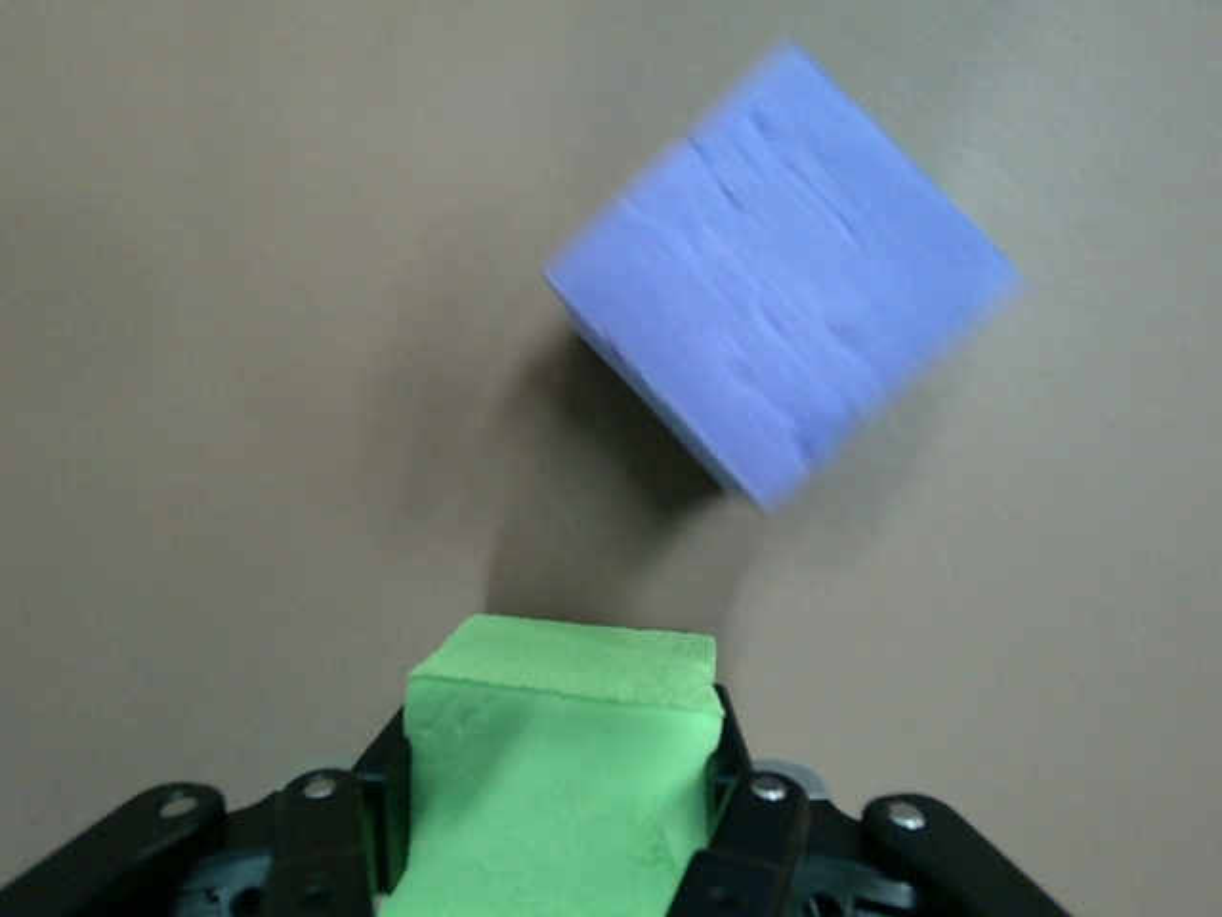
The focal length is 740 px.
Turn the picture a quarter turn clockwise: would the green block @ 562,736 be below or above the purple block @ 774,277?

Above.

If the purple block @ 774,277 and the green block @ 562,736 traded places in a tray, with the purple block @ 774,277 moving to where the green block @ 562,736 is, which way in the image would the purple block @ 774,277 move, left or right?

Left.

